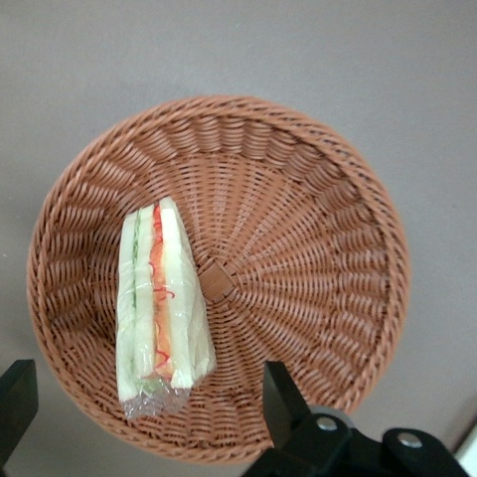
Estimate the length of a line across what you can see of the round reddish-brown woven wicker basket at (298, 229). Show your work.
Physical span: about 29.1 cm
Edge pixels: (46, 358), (387, 194)
Apparent span = sqrt((387 - 46)^2 + (358 - 194)^2) = 378 px
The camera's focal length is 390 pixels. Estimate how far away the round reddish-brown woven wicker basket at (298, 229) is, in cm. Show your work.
Distance from the camera = focal length * physical span / apparent span = 390 * 29.1 / 378 = 30.0 cm
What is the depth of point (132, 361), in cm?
24.1
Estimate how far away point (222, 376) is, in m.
0.351
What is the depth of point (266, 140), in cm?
29.5
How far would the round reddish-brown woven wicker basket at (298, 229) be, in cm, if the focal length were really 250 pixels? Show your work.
Distance from the camera = focal length * physical span / apparent span = 250 * 29.1 / 378 = 19.2 cm
